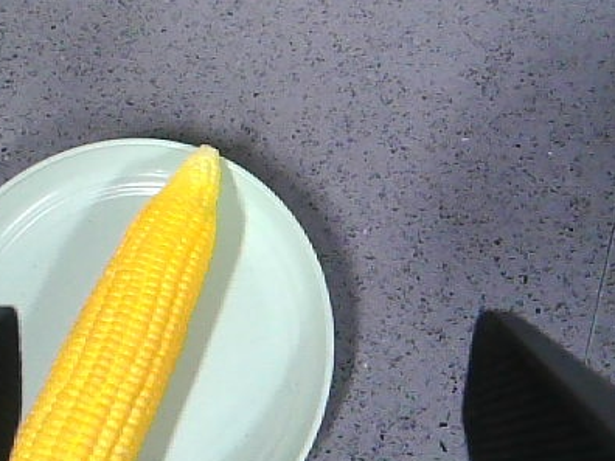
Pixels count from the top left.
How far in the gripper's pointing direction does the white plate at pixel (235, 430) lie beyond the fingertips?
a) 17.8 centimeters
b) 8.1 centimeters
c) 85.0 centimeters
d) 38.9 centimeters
a
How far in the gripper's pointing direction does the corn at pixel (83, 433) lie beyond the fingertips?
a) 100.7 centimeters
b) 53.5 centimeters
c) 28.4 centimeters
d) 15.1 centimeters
d
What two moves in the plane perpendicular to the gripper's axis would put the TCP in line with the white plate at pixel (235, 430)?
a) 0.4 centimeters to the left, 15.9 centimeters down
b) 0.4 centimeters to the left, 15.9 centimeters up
a
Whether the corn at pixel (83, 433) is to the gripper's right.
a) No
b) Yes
a
